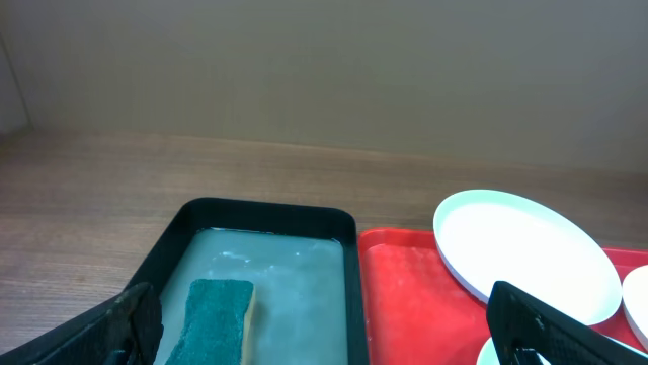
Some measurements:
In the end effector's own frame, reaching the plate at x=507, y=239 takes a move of 22.6 cm to the right, 16.7 cm down and 26.1 cm forward.
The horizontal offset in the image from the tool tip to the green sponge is 7.9 cm to the left.
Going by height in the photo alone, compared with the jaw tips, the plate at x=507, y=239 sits higher.
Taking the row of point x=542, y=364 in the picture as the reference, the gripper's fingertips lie above it.
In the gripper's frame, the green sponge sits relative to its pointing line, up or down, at 13.2 cm down.
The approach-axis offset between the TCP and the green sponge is 9.0 cm.
